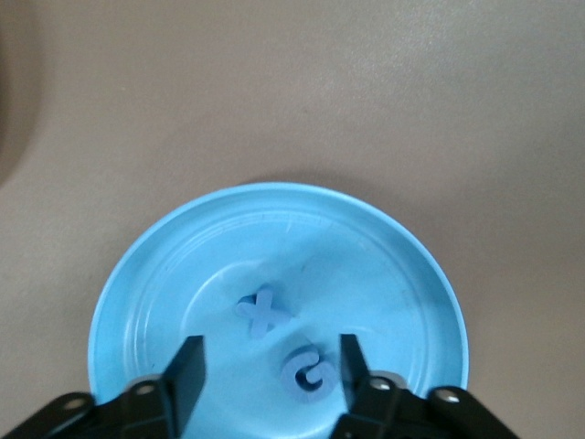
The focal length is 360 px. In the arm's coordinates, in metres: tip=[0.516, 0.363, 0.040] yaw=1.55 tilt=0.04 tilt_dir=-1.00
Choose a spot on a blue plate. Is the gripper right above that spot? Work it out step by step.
Blue plate: at (340, 269)
Spot straight below the gripper: (276, 319)
Gap right in the picture ≈ 0.035 m
Gap up in the picture ≈ 0.029 m
Picture right, in the arm's axes = (cos(yaw), sin(yaw)) = (cos(1.55), sin(1.55)) = (0.021, 1.000)
Picture up, in the arm's axes = (-sin(yaw), cos(yaw)) = (-1.000, 0.021)
Move = gap right · picture right + gap up · picture up = 0.035 · (0.021, 1.000) + 0.029 · (-1.000, 0.021) = (-0.028, 0.036) m
Goal = tip + move = (0.516, 0.363) + (-0.028, 0.036) = (0.488, 0.399) m
Length of the move = √((-0.028)² + 0.036²) = 0.046 m
Lined up (within 0.02 m)? 0.046 ≥ 0.02, so no
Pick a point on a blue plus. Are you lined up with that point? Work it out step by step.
Blue plus: at (259, 310)
Spot straight below the gripper: (276, 319)
Gap right in the picture ≈ -0.010 m
Gap up in the picture ≈ 0.007 m
Picture right, in the arm's axes = (cos(yaw), sin(yaw)) = (cos(1.55), sin(1.55)) = (0.021, 1.000)
Picture up, in the arm's axes = (-sin(yaw), cos(yaw)) = (-1.000, 0.021)
Move = gap right · picture right + gap up · picture up = -0.010 · (0.021, 1.000) + 0.007 · (-1.000, 0.021) = (-0.007, -0.010) m
Goal = tip + move = (0.516, 0.363) + (-0.007, -0.010) = (0.509, 0.353) m
Length of the move = √((-0.007)² + (-0.010)²) = 0.012 m
Lined up (within 0.02 m)? 0.012 < 0.02, so yes
